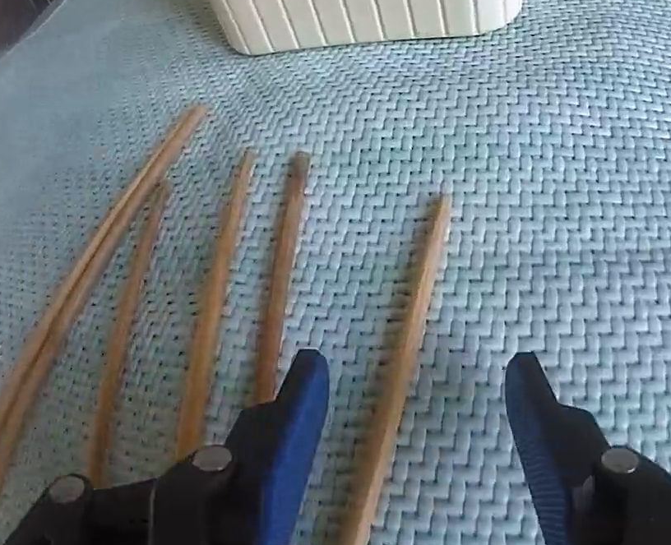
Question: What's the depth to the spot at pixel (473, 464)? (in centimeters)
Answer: 12.6 centimeters

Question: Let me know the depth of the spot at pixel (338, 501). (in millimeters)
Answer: 131 millimeters

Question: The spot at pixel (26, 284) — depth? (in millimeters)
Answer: 219 millimeters

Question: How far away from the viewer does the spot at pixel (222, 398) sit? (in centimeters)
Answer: 15.5 centimeters

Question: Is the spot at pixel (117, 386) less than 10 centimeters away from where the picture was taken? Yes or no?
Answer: No

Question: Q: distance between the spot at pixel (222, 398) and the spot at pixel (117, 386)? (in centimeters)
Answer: 4.6 centimeters

